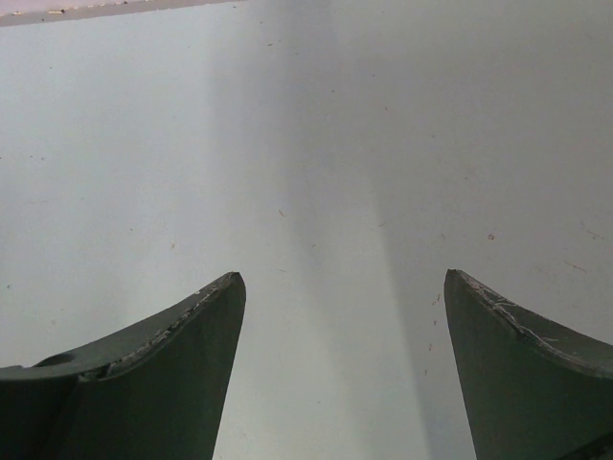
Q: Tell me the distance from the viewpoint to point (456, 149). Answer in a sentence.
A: In this image, the depth of point (456, 149) is roughly 29.8 centimeters.
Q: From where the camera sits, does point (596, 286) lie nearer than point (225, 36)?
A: Yep
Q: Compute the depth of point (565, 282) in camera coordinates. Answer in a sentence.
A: Along the camera's viewing axis, point (565, 282) is 25.4 centimeters out.
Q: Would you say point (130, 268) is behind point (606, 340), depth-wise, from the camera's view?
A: Yep
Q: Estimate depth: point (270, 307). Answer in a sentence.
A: Along the camera's viewing axis, point (270, 307) is 27.0 centimeters out.
